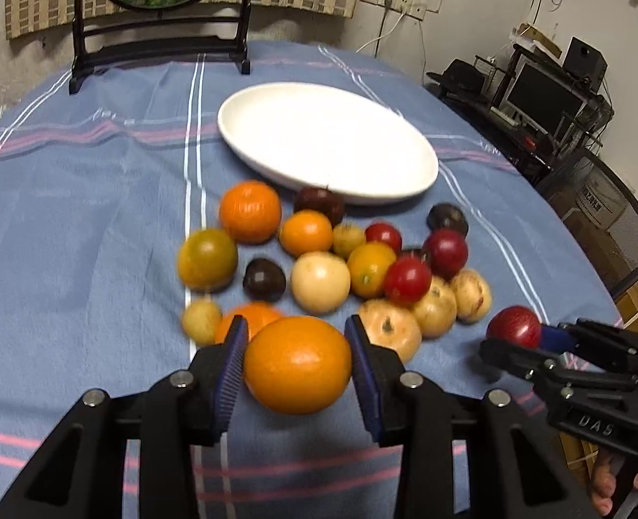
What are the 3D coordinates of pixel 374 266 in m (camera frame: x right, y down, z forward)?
(0.037, 0.005, 0.196)

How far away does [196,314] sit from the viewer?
0.524ft

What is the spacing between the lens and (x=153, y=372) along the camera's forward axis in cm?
14.4

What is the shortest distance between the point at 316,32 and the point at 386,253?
123.6 centimetres

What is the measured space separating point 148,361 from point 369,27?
1428mm

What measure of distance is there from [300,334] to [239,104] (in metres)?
0.315

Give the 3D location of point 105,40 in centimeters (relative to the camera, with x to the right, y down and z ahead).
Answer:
(-82.1, -85.8, 72.4)

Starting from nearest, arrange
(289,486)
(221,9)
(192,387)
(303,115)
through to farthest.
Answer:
(192,387)
(289,486)
(303,115)
(221,9)

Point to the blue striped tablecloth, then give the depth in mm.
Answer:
(49, 236), 175 mm

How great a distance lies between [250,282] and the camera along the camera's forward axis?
184 millimetres

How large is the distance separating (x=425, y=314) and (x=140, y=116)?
1.286 feet

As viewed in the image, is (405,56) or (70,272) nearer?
(70,272)

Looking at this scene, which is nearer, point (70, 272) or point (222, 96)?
point (70, 272)

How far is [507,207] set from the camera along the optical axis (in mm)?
356

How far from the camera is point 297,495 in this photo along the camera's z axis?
0.375 ft

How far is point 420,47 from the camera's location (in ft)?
3.754

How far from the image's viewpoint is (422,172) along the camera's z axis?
318 millimetres

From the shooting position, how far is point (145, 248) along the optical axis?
194 millimetres
